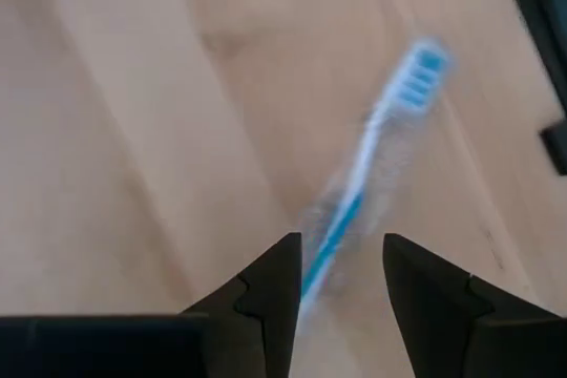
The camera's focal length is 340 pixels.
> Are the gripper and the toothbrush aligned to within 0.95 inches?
nope
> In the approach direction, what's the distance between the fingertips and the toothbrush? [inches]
3 inches
